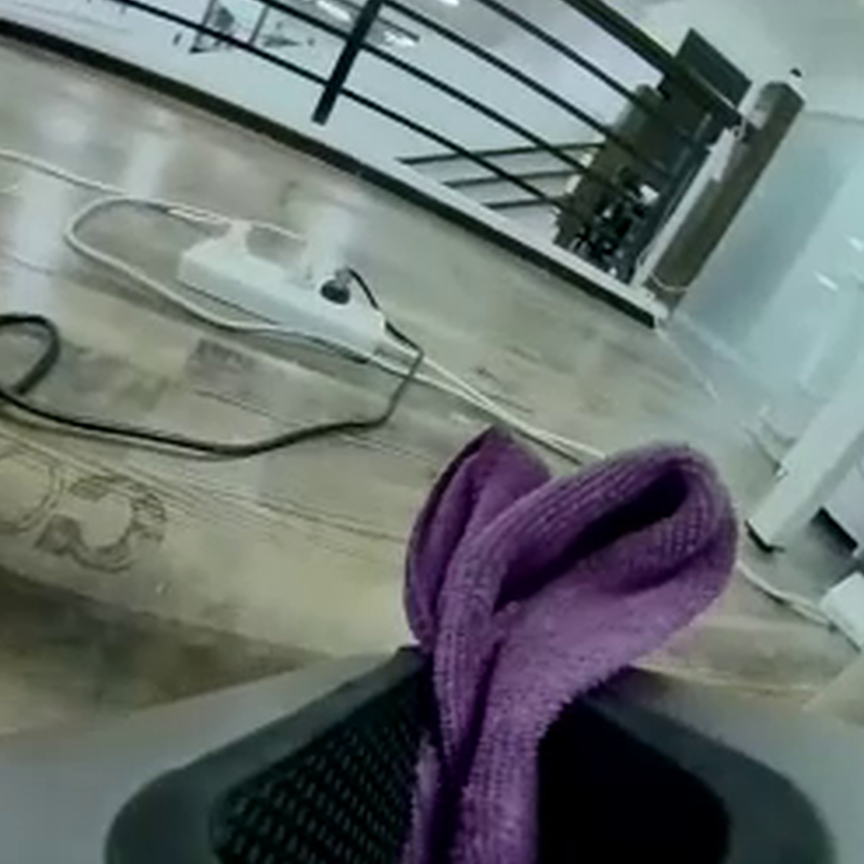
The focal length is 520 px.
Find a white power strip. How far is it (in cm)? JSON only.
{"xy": [229, 271], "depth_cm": 50.1}
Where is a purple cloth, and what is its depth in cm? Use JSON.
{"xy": [540, 582], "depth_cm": 9.8}
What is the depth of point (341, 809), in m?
0.077
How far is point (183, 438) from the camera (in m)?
0.314
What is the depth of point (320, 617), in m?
0.264
